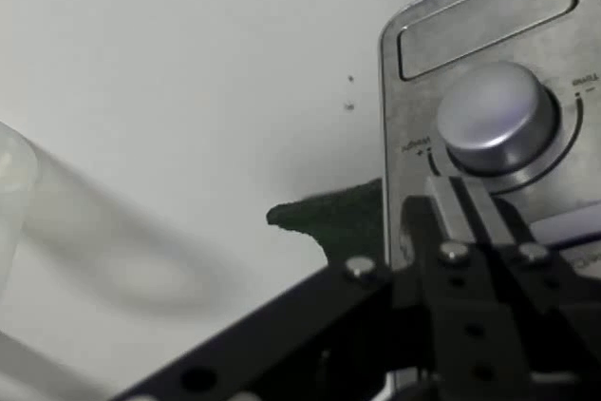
Jaw opening for the round knob? -> Maybe 30 mm.
Measure the straight-line distance from the round knob at (495, 119) to the smaller button at (596, 220). -> Around 37 mm.
